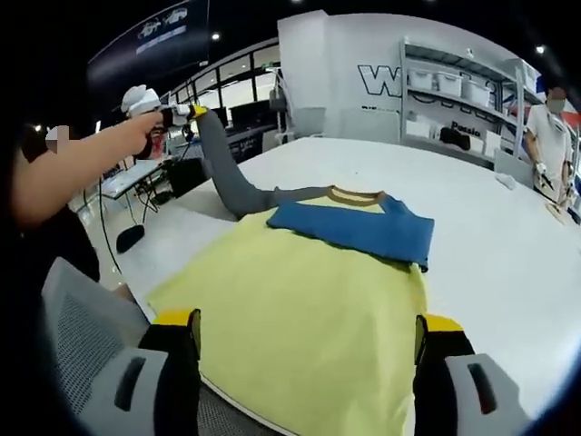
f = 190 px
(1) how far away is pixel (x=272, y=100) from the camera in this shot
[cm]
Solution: approx. 222.1 cm
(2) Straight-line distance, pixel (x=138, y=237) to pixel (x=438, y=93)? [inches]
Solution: approx. 93.3 in
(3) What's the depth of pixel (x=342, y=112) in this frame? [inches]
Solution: approx. 48.0 in
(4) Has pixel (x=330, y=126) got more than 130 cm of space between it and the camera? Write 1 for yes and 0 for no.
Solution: 1
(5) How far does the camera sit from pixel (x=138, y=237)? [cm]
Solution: approx. 35.2 cm
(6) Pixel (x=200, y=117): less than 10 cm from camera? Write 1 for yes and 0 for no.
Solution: 0
